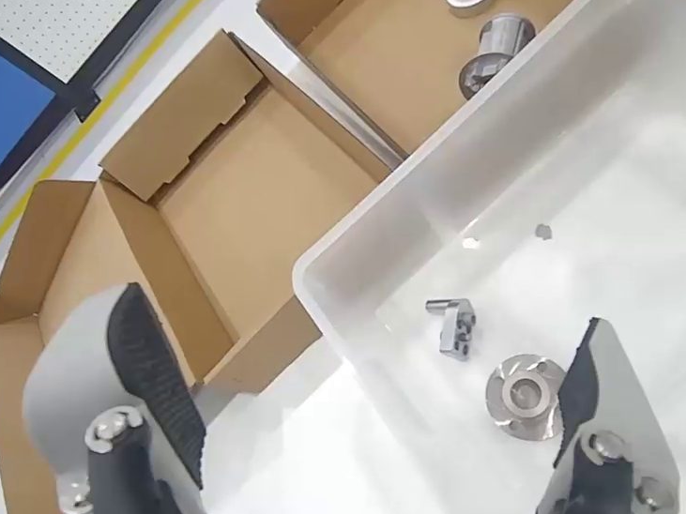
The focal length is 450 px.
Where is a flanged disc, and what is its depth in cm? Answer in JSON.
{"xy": [522, 395], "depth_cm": 28.8}
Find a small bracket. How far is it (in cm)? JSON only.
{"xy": [454, 327], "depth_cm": 31.2}
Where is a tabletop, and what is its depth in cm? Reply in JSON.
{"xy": [312, 459], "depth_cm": 35.7}
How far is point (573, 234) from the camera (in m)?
0.31
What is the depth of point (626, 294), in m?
0.29
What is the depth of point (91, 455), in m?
0.08
